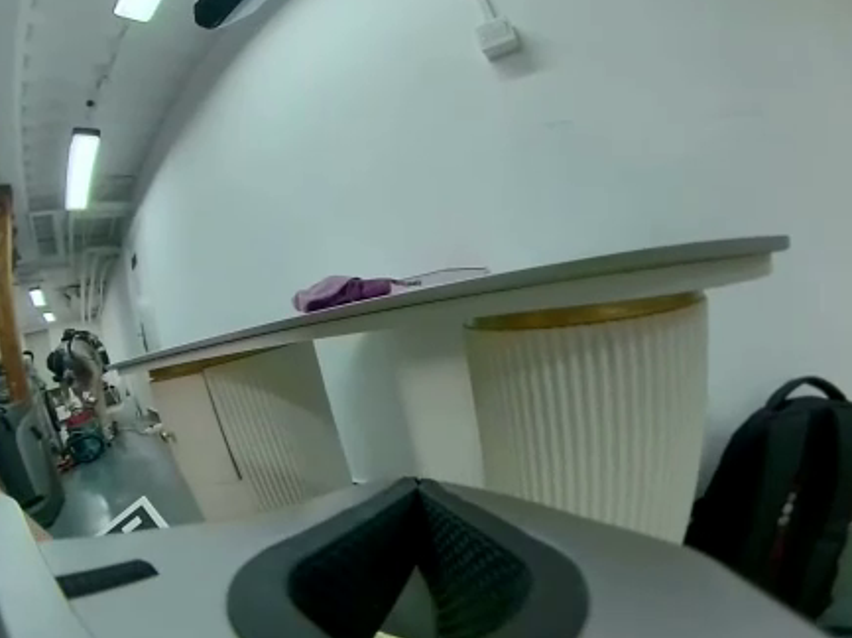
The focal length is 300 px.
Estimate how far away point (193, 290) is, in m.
1.410
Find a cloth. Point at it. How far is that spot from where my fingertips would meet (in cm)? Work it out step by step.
Where the fingertips would meet: at (400, 482), depth ≈ 10.7 cm
Cloth: at (339, 290), depth ≈ 37.5 cm
Ahead = object depth − fingertip depth = 37.5 − 10.7 = 26.8 cm
Right of the fingertips ≈ -9.5 cm
Down from the fingertips ≈ -12.0 cm
Distance = √(ahead² + right² + down²) = √(26.8² + (-9.5)² + (-12.0)²) = 30.9 cm
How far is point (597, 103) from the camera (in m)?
0.447
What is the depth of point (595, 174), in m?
0.489
